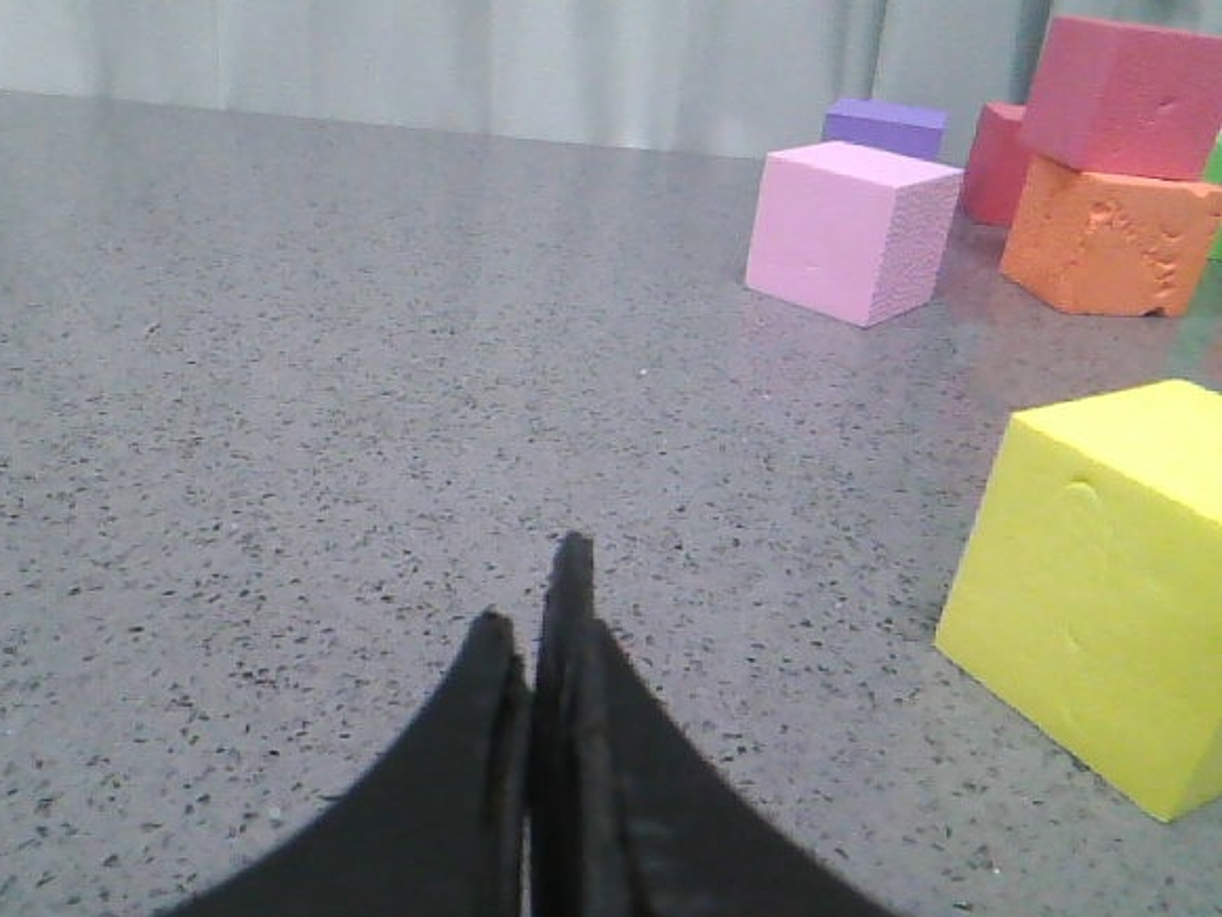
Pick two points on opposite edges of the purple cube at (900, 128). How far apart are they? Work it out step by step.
Actual size ≈ 5.9 cm
Endpoints: (828, 114), (941, 136)
Size in pixels = √((941 - 828)² + (136 - 114)²) = 115 px
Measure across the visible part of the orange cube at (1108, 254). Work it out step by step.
Actual size ≈ 6.3 cm
Endpoints: (1099, 315), (1122, 176)
Size in pixels = √((1122 - 1099)² + (315 - 176)²) = 141 px
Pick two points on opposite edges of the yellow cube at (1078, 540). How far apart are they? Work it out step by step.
Actual size ≈ 7.4 cm
Endpoints: (1078, 400), (1078, 756)
Size in pixels = 756 - 400 = 356 px
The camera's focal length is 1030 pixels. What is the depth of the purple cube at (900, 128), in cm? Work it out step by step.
Distance = focal length · actual size / size in pixels = 1030 · 5.9 / 115 = 52.8 cm
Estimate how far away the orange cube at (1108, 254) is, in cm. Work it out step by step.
Distance = focal length · actual size / size in pixels = 1030 · 6.3 / 141 = 46.0 cm
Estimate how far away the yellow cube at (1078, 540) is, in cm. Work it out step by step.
Distance = focal length · actual size / size in pixels = 1030 · 7.4 / 356 = 21.4 cm
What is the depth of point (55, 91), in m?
0.716
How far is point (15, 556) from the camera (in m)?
0.246
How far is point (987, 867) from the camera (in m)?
0.188
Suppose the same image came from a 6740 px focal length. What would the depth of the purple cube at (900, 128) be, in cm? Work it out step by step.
Distance = focal length · actual size / size in pixels = 6740 · 5.9 / 115 = 345.8 cm
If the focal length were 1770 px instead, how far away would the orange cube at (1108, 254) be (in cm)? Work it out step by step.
Distance = focal length · actual size / size in pixels = 1770 · 6.3 / 141 = 79.1 cm
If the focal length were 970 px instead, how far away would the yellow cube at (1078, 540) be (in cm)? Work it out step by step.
Distance = focal length · actual size / size in pixels = 970 · 7.4 / 356 = 20.2 cm
